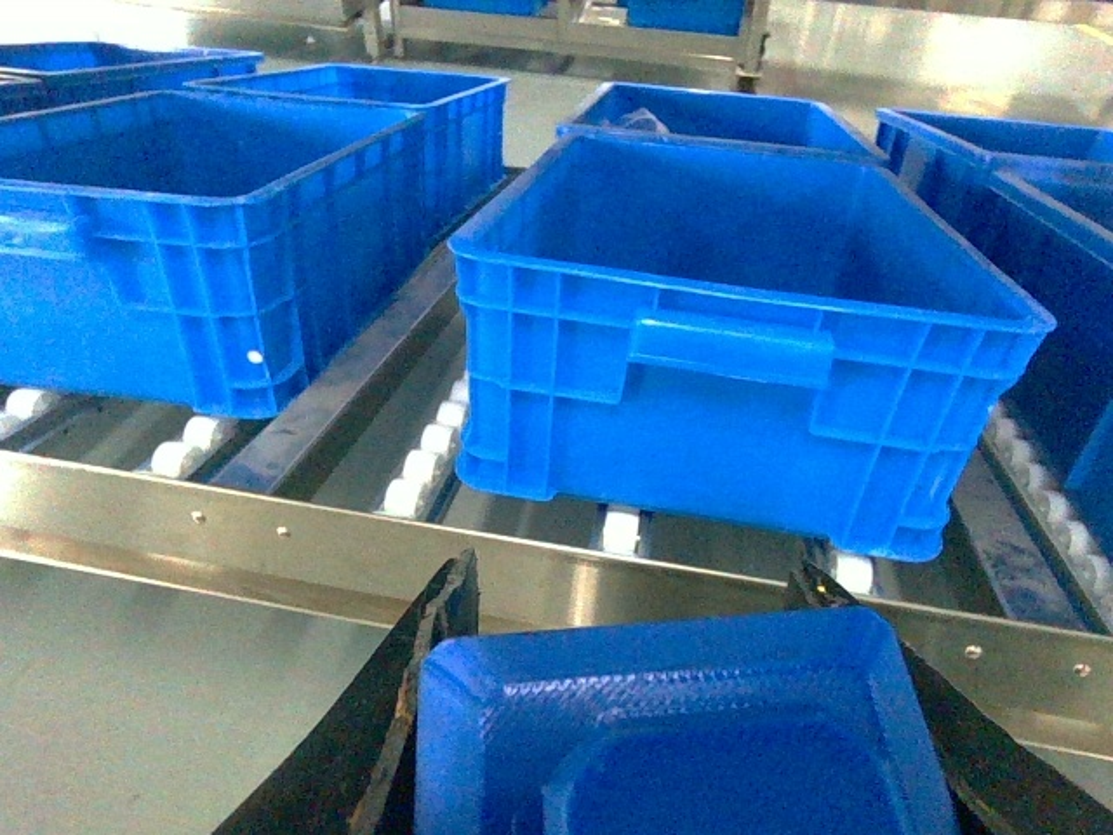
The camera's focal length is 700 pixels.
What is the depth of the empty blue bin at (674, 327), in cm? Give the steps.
True size: about 29.8 cm
Endpoints: (458, 292), (1013, 382)
Size in pixels = sqrt((1013 - 458)^2 + (382 - 292)^2) = 562 px
Distance from the camera = focal length * true size / size in pixels = 700 * 29.8 / 562 = 37.1 cm
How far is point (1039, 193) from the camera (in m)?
0.620
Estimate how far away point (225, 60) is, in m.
1.093
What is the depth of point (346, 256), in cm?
60.0
